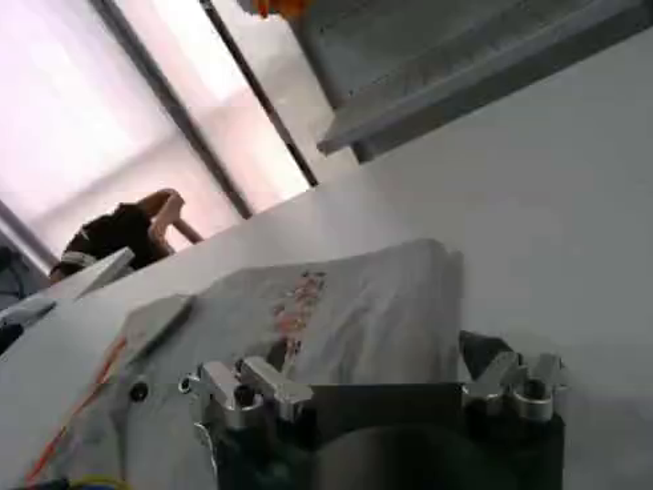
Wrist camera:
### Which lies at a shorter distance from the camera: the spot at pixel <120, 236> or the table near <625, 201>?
The closer one is the table near <625, 201>.

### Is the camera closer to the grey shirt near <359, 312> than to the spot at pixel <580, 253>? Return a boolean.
False

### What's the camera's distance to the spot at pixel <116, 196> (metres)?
The camera is 2.178 metres from the spot at pixel <116, 196>.

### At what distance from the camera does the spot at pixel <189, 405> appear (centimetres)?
31.7 centimetres or so.

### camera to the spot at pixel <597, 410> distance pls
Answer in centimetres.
Roughly 15.7 centimetres from the viewpoint.

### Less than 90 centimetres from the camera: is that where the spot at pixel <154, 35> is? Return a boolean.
False

